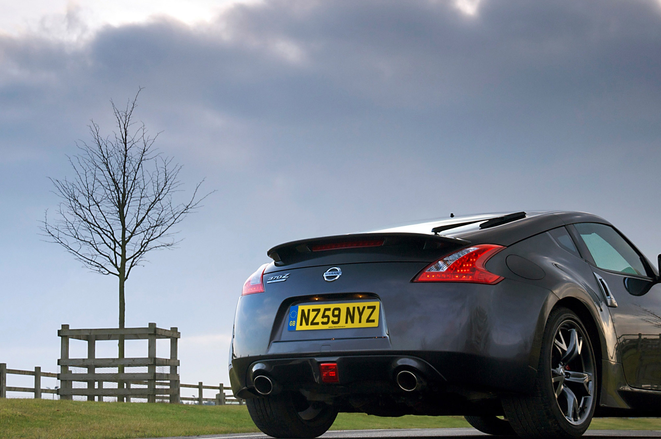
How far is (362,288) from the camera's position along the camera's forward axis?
481cm

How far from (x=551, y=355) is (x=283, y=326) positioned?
1.49 metres

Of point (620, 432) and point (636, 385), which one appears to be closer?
point (636, 385)

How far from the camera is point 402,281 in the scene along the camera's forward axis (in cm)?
472

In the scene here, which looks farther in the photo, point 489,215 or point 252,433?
point 252,433

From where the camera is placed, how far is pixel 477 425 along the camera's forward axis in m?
6.80

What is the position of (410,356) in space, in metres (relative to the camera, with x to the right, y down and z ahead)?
(0.42, 0.71, 4.60)

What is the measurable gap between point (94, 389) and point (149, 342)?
1503 millimetres

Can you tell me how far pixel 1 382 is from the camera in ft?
73.4

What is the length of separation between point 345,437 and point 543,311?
6.53 feet

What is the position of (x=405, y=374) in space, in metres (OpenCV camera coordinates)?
(0.39, 0.80, 4.59)

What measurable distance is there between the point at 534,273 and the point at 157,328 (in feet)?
44.8

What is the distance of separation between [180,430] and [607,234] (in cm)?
529

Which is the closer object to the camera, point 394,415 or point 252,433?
point 394,415

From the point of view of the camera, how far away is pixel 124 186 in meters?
22.0

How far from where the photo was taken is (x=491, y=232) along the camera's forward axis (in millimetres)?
4995

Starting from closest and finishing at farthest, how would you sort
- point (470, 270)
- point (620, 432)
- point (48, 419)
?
point (470, 270), point (48, 419), point (620, 432)

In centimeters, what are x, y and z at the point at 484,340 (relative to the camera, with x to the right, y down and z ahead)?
(80, 62, 457)

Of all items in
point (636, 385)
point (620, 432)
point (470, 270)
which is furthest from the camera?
point (620, 432)

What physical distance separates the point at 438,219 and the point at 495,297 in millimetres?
1244

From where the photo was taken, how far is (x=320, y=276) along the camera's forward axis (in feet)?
16.4

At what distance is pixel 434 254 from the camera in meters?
4.79

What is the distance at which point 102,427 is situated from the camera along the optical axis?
31.5ft
